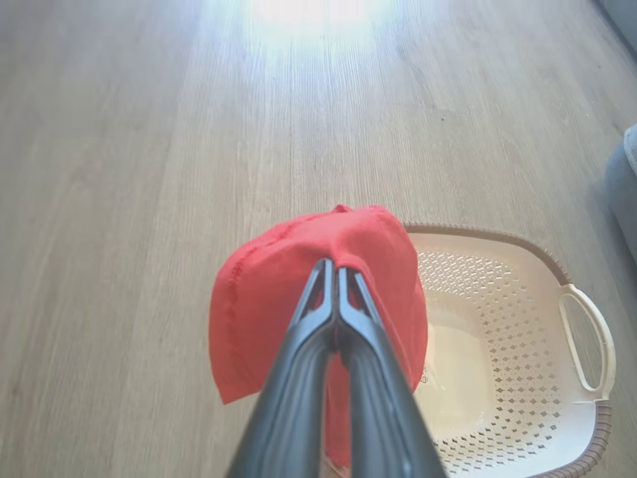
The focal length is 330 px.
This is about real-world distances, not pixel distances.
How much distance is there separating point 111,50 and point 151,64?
80 millimetres

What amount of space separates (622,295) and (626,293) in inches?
0.44

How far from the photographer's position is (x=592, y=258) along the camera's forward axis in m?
0.54

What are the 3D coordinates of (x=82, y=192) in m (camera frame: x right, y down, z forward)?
(-0.334, -0.066, 0.480)

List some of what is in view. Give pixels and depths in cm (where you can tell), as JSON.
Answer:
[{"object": "basket", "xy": [519, 372], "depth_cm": 37.7}, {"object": "red clothing", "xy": [269, 299]}]

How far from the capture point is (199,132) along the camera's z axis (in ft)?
1.79

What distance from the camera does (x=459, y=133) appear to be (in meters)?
0.62

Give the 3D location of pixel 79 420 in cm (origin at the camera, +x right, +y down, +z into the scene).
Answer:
(-26.1, 19.9, 37.1)

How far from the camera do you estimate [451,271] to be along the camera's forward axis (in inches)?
15.98

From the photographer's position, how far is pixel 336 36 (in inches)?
27.45

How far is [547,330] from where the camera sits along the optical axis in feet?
1.14

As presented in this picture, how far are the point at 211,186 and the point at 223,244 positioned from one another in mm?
100

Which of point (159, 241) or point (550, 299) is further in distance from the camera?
point (159, 241)

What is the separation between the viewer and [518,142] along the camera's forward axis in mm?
635

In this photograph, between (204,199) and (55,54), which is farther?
(55,54)

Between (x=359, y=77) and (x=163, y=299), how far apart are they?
1.774 ft

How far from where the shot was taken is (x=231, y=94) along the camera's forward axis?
1.930 feet

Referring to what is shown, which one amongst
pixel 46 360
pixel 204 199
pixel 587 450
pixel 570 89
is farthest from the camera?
pixel 570 89
